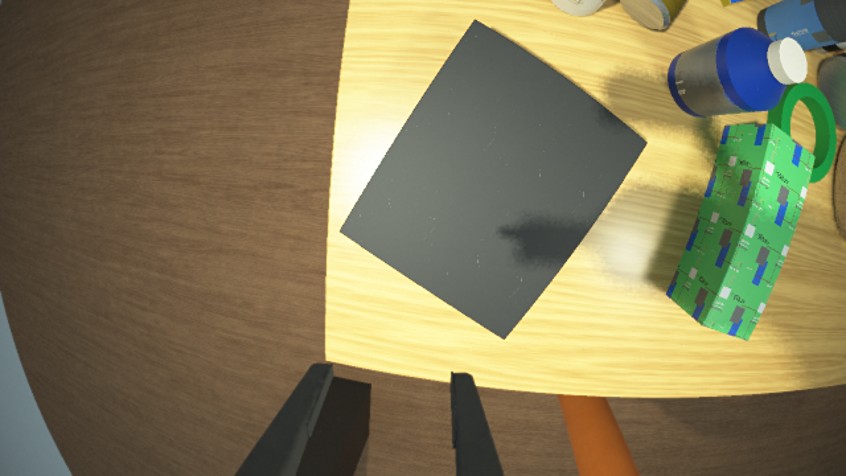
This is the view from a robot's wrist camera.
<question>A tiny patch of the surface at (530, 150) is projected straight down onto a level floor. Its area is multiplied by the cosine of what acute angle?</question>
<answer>0 deg</answer>
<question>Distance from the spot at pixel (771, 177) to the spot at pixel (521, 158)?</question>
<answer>217 millimetres</answer>
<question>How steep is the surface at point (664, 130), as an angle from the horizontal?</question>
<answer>0 deg</answer>
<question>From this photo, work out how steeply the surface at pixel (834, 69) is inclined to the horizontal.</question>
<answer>90 deg</answer>
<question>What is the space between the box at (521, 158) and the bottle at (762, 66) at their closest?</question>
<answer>69 millimetres</answer>
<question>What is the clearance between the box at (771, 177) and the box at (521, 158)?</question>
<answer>100 millimetres</answer>
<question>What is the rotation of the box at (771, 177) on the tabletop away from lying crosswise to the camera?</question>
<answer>73 deg</answer>
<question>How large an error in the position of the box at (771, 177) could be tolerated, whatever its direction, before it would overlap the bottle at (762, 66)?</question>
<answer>19 millimetres</answer>
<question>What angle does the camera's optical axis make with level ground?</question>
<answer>75 deg</answer>
